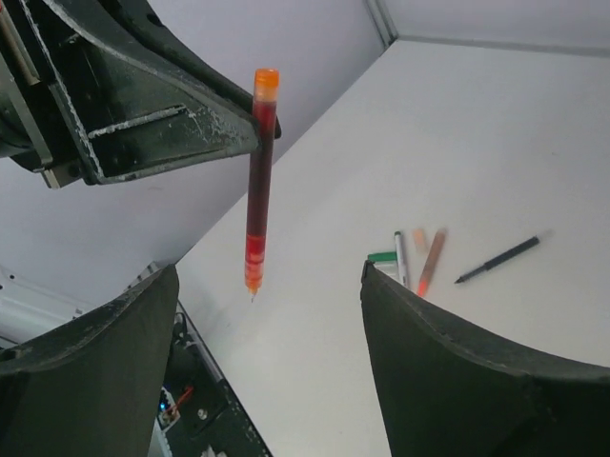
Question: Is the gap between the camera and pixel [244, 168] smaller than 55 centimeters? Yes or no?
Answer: No.

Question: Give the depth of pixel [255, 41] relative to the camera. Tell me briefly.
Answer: Looking through the camera, pixel [255, 41] is about 0.788 meters away.

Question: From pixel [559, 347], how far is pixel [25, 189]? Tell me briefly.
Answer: The segment joining pixel [559, 347] and pixel [25, 189] has a length of 0.790 meters.

